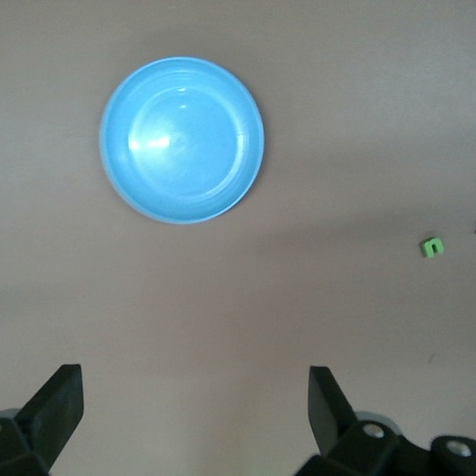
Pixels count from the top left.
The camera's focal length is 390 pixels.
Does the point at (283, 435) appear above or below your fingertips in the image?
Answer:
Below
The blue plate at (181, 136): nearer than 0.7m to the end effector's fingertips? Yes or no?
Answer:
Yes
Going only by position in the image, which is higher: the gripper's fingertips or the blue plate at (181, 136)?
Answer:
The blue plate at (181, 136)
